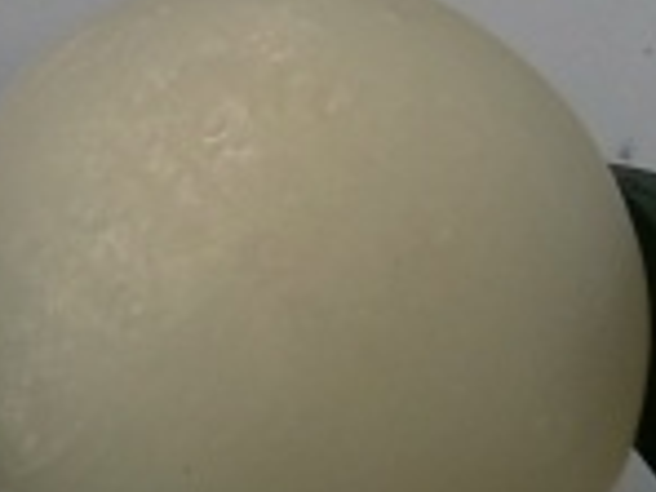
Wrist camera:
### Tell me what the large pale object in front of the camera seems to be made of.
It seems to be made of a waxy or plastic-like material, though the blur makes it hard to be sure.

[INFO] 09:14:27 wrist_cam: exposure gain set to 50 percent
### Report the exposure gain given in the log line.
The exposure gain is 50 percent.

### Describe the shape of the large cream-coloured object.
It is round, with a smoothly curved outline.

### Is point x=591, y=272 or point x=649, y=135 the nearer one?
Point x=591, y=272

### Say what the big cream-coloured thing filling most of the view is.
It looks like a cream-coloured ball or a similar rounded object, seen very close up.

